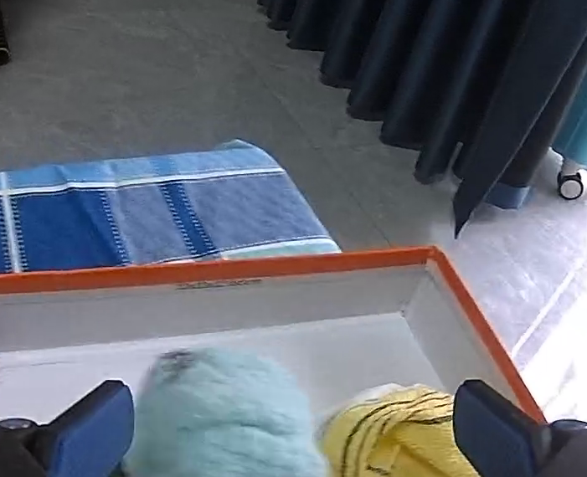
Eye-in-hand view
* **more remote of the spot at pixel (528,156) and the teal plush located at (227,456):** The spot at pixel (528,156)
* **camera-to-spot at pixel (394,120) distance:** 1190 millimetres
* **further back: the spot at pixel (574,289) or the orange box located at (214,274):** The spot at pixel (574,289)
